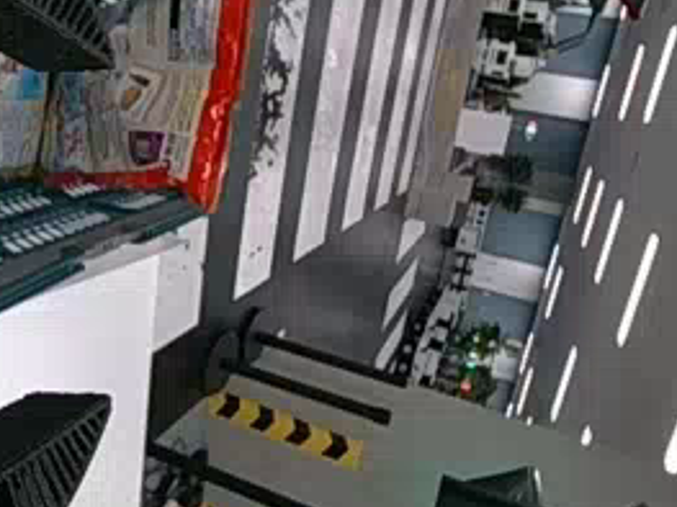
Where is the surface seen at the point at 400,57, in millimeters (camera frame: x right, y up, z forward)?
(514, 1637, 4614)

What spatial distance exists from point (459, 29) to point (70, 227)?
7.057m

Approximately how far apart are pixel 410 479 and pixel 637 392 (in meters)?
3.582

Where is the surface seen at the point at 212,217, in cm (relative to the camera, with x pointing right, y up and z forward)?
(-54.0, 15.5, 237.3)

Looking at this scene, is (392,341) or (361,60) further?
(392,341)

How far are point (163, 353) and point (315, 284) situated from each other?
185.0 centimetres

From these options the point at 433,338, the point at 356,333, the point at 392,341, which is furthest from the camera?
the point at 433,338

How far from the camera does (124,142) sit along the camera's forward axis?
381 millimetres

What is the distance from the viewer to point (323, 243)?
155.37 inches

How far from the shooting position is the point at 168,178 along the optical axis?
1.296 ft

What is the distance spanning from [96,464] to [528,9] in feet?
31.951

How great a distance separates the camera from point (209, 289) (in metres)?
2.515

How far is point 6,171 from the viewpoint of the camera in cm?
43.4

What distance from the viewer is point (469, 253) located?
15.246 metres

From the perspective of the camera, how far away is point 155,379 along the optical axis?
7.482ft

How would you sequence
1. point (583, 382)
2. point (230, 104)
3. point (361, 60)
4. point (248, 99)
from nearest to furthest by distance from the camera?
point (230, 104) → point (248, 99) → point (361, 60) → point (583, 382)

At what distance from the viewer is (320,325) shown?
4.488 metres

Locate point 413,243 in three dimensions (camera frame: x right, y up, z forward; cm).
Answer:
(105.8, 15.2, 801.5)

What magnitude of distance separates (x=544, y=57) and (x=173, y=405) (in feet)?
29.764

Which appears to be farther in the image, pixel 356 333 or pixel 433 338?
pixel 433 338

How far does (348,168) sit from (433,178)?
11.425ft

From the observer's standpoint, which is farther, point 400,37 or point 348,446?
point 400,37

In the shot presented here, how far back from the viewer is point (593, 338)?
298.59 inches
